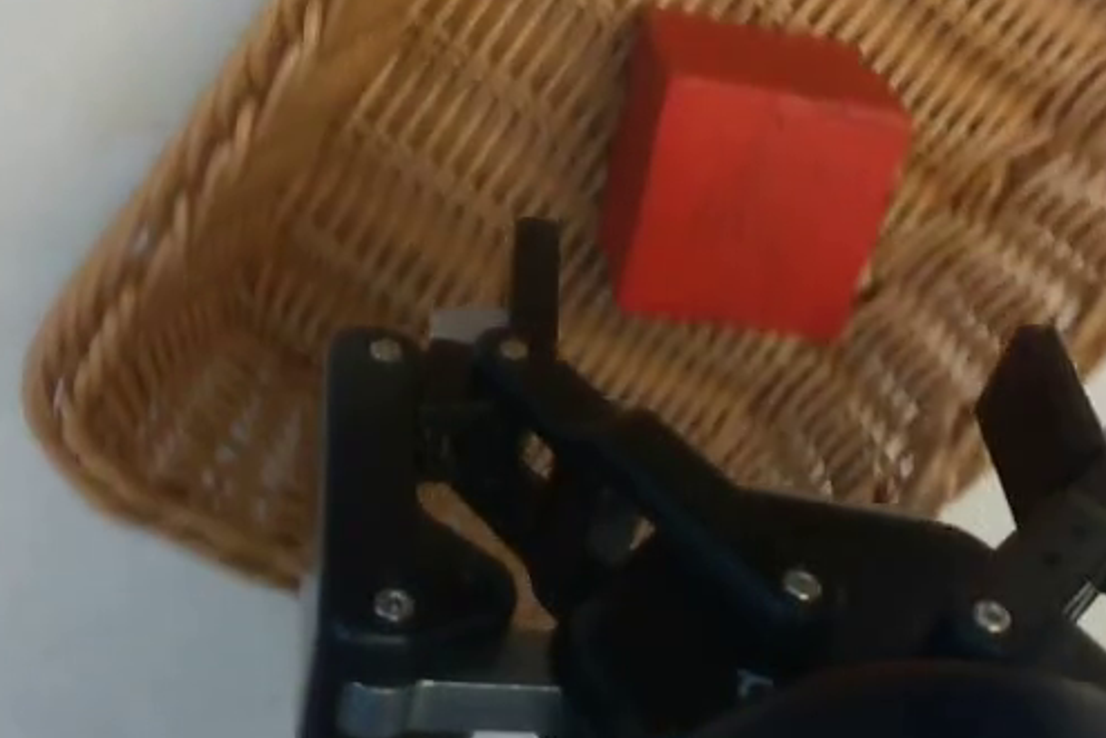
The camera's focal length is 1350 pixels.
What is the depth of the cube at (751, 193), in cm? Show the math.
Real span ≈ 6.5 cm
Edge pixels: (725, 326), (783, 32)
Apparent span = √((783 - 725)² + (326 - 32)²) = 300 px
Depth = focal length × real span / apparent span = 1350 × 6.5 / 300 = 29.2 cm
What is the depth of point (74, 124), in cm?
31.4
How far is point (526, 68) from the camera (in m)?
0.30
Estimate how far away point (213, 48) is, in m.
0.31
